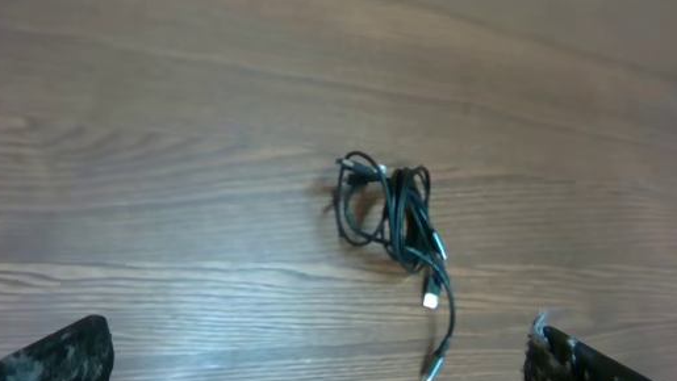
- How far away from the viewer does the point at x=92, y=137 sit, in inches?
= 14.1
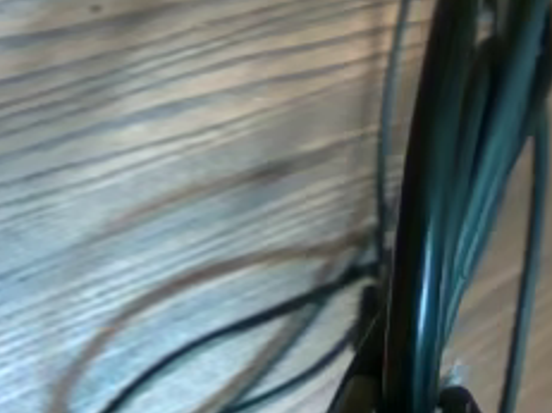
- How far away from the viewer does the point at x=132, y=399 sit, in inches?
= 11.3
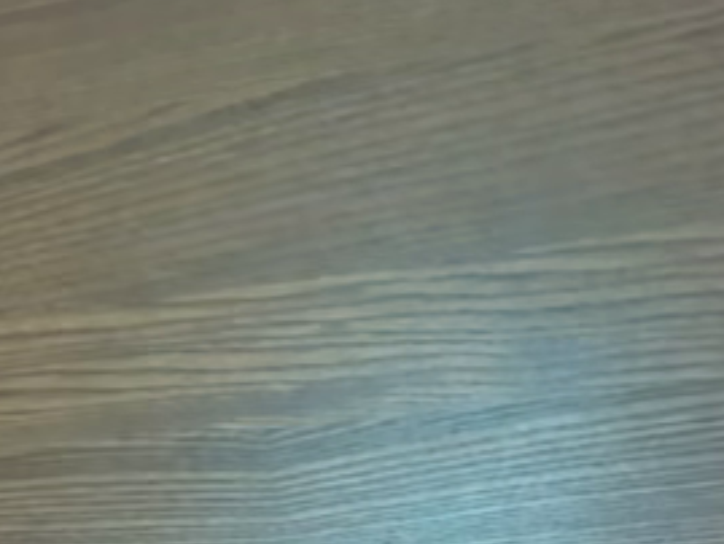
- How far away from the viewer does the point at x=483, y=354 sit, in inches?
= 15.5
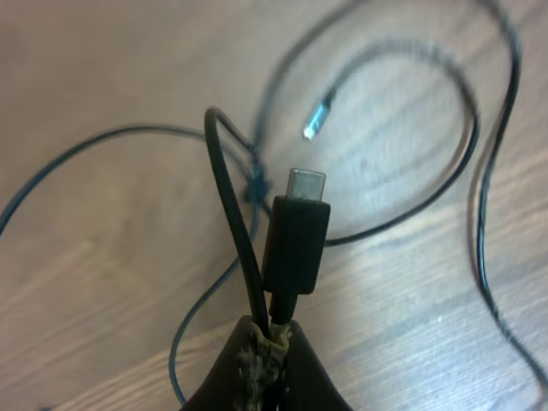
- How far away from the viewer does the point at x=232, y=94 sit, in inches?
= 12.2
